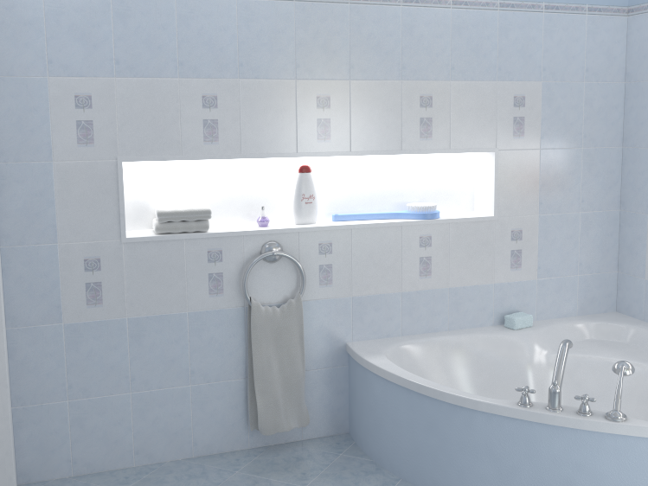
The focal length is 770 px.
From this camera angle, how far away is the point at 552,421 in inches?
107

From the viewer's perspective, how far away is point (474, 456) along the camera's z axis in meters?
2.91

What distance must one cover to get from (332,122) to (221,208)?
0.65 meters

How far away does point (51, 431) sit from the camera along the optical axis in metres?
3.27

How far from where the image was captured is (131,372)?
3.33m

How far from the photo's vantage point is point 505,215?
3789 mm

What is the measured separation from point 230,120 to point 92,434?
1.46m

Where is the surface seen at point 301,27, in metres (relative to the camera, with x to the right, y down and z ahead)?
(-0.10, -0.94, 3.33)

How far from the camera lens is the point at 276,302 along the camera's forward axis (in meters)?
3.49

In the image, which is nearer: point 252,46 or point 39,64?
point 39,64

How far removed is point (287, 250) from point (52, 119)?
1.12 meters

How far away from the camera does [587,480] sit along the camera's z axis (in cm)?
270

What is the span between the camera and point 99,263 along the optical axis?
3223 mm

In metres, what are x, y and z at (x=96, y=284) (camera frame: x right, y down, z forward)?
(-0.94, 0.17, 3.23)

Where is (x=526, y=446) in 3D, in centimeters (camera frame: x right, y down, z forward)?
(74, 74, 279)

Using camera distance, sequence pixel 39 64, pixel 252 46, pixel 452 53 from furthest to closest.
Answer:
pixel 452 53 > pixel 252 46 > pixel 39 64

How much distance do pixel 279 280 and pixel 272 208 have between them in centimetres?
36

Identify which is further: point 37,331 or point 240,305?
point 240,305

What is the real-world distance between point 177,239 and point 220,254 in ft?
0.65

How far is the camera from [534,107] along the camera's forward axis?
3749 millimetres

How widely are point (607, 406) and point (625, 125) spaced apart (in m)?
1.44

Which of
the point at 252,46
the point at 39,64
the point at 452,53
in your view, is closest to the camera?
the point at 39,64
